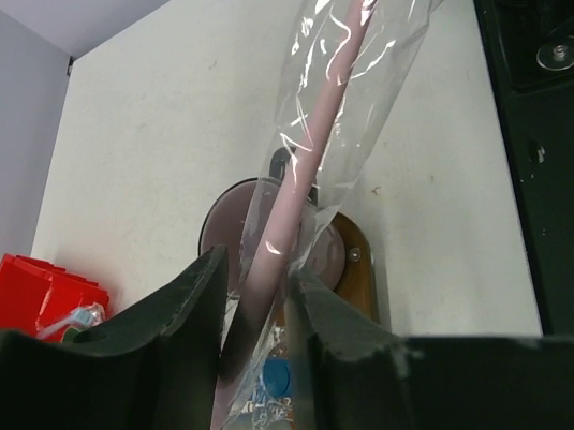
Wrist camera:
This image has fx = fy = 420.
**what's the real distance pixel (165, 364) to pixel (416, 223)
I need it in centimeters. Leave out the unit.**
31.3

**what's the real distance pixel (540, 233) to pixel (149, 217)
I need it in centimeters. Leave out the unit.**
43.0

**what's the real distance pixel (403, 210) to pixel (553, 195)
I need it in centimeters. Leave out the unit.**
10.7

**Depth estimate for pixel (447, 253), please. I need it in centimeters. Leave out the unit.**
33.4

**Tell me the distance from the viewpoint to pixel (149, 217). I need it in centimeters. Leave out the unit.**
54.2

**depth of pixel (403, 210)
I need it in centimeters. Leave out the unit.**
36.4

